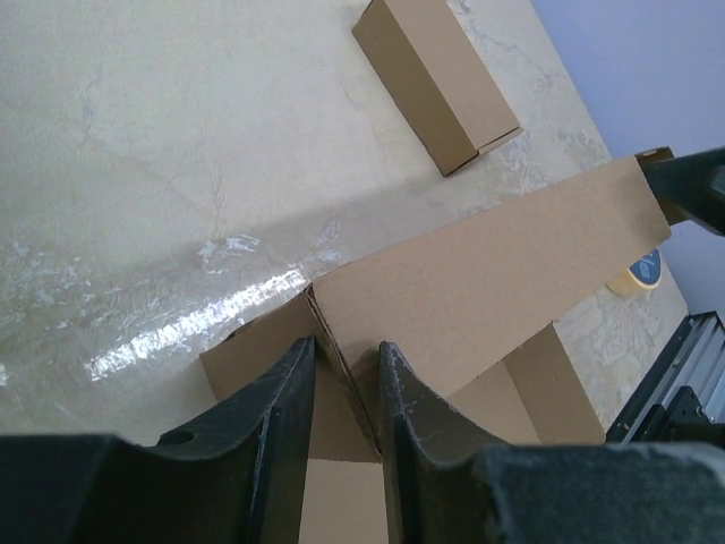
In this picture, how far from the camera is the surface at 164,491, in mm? Somewhere near 44 mm.
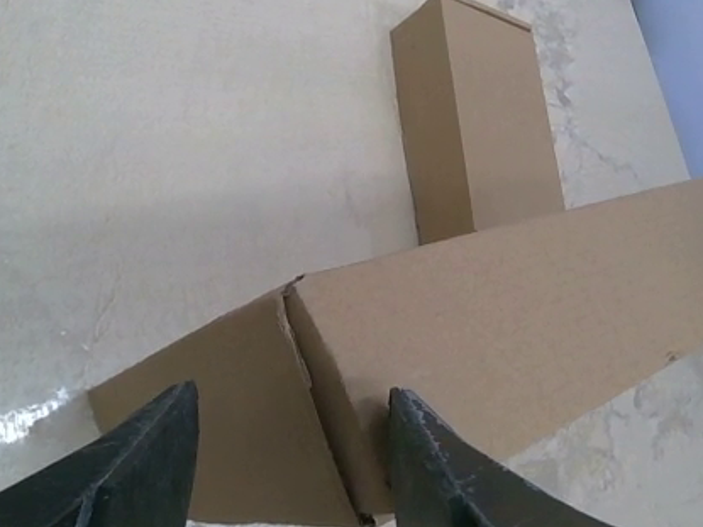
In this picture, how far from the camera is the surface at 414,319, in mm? Somewhere near 166 mm.
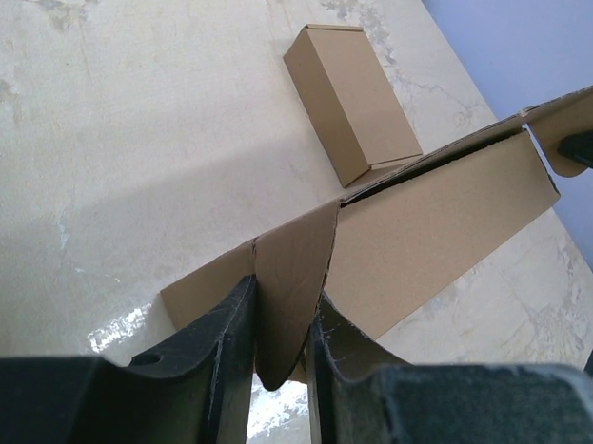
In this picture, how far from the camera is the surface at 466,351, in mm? Somewhere near 430 mm.
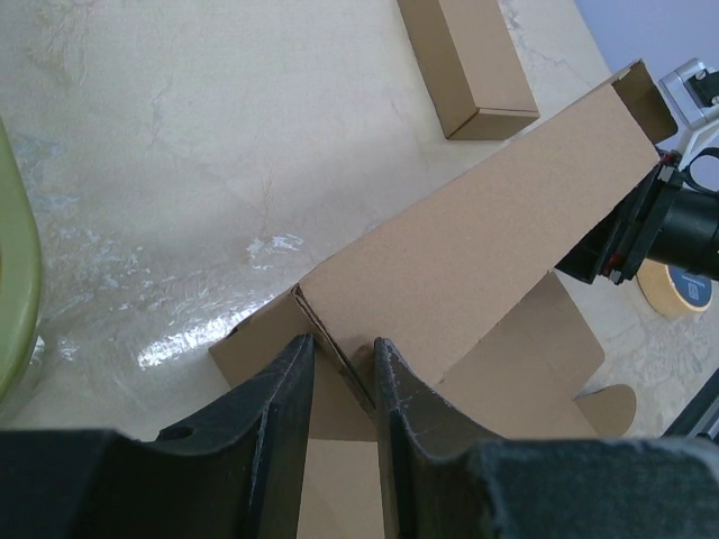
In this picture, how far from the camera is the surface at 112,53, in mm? Somewhere near 318 mm.
